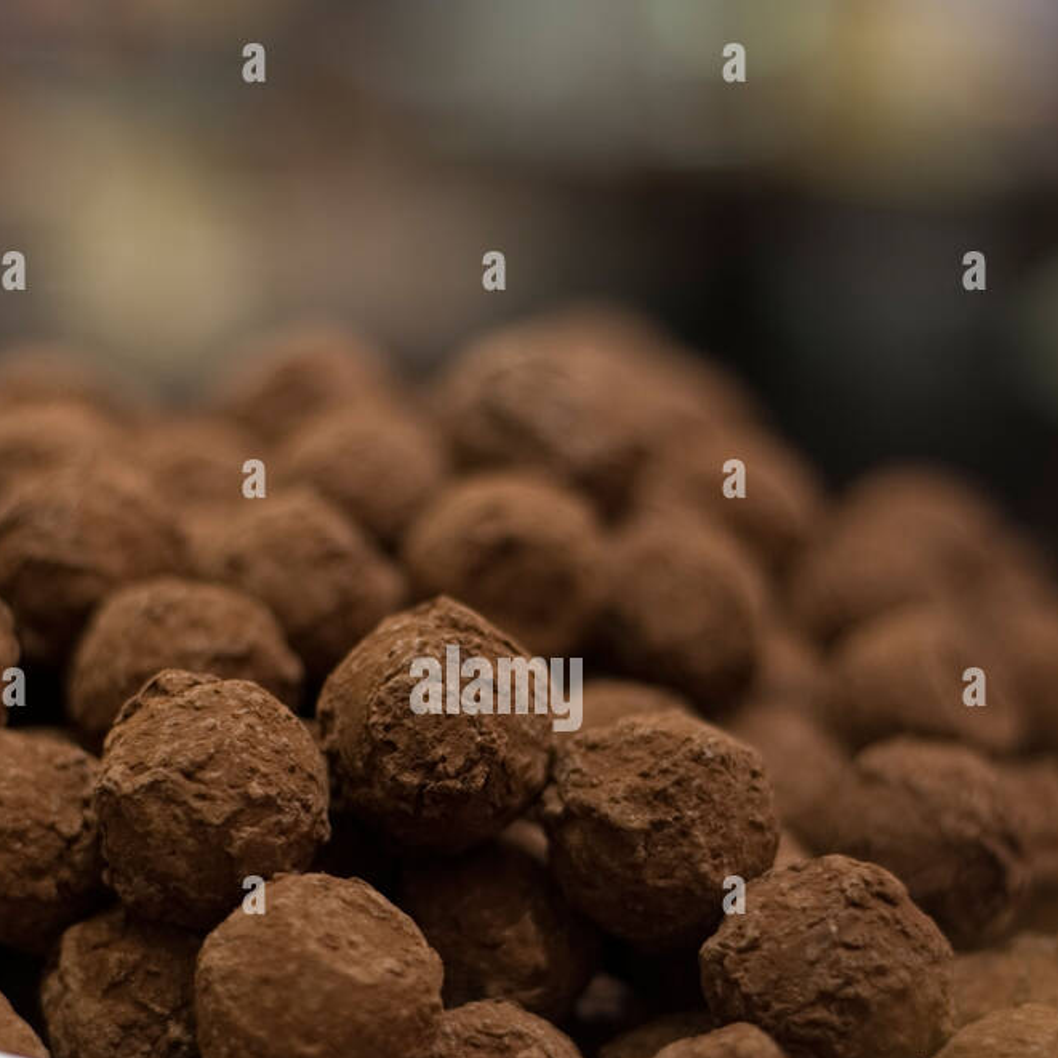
Compute the depth of the round chocolate ball near (834, 973) in camera coordinates. I need it in meters.
Answer: 0.325
What's the actual width across the round chocolate ball near (834, 973)? I need it in meters.
Answer: 0.027
distance the textured truffle surface near (317, 997) and the round chocolate ball near (834, 973)
I need it in meters.
Answer: 0.060
